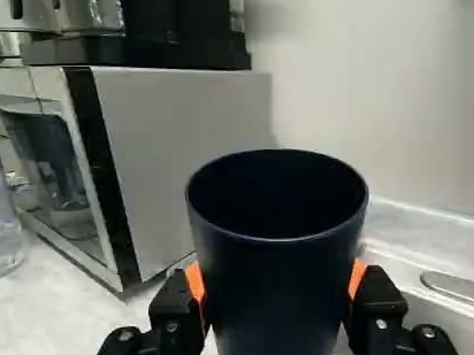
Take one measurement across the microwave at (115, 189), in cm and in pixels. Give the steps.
Actual size ≈ 30.1 cm
Edges: (115, 67), (115, 288)
Apparent size = 288 − 67 = 221 px
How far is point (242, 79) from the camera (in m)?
0.486
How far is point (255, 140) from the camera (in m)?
0.568
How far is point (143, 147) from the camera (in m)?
0.360
